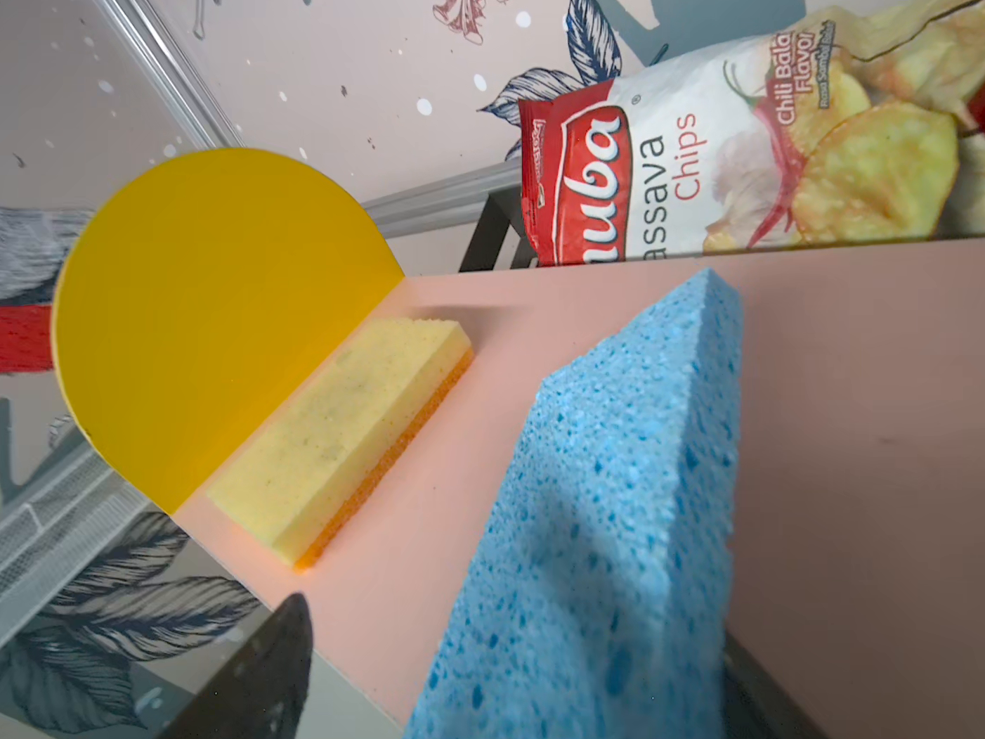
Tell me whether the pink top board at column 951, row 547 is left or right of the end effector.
I'd say right.
